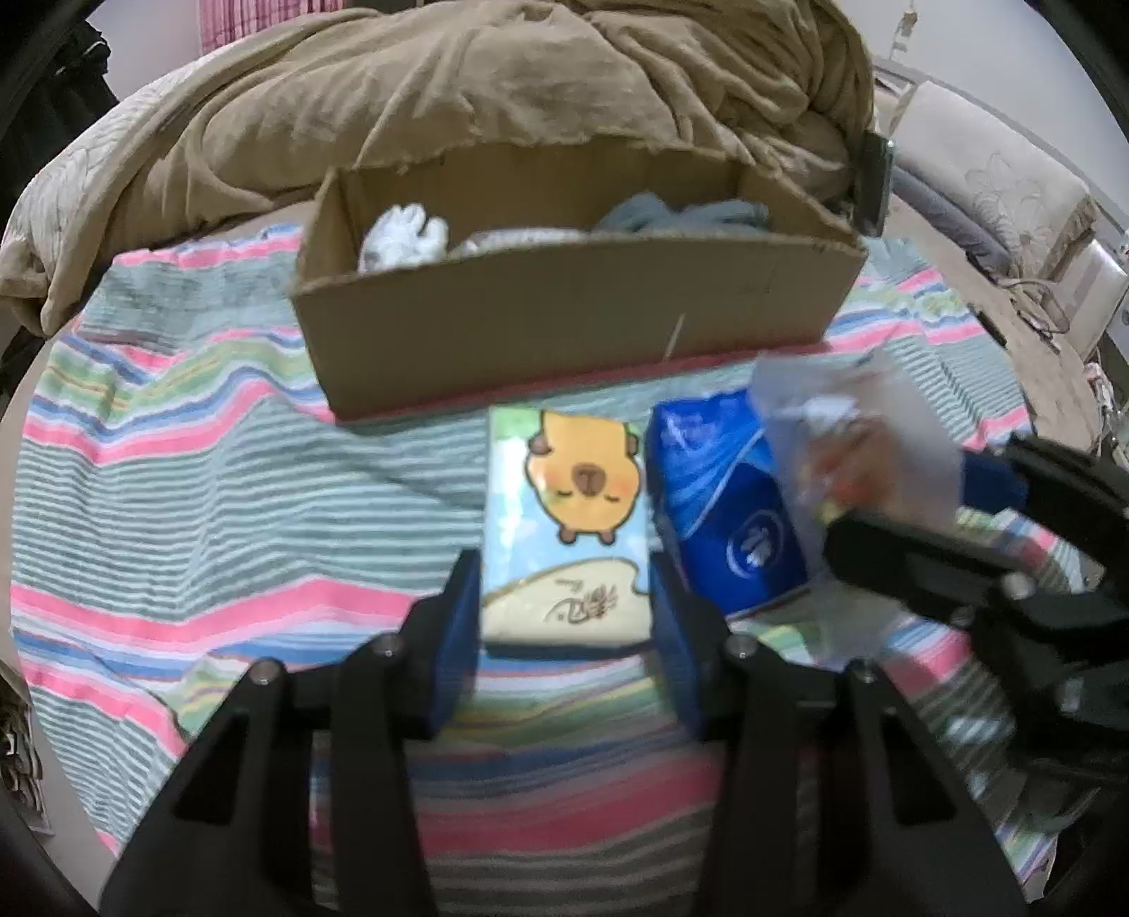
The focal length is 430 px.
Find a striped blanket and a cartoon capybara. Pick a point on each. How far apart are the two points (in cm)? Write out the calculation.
Striped blanket: pixel (202, 523), depth ~ 13.0 cm
Cartoon capybara: pixel (582, 469), depth ~ 11.4 cm
Offset across the image ~ 15.4 cm
Depth offset = 13.0 - 11.4 = 1.6 cm
Distance = sqrt(offset across the image**2 + depth offset**2) = sqrt(15.4**2 + 1.6**2) = 15.5 cm
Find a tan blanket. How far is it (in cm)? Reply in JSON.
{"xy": [288, 132], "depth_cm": 26.7}
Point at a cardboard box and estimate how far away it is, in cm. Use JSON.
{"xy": [456, 329], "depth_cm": 13.8}
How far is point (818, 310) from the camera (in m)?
0.186
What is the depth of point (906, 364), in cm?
20.6
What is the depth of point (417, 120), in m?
0.303
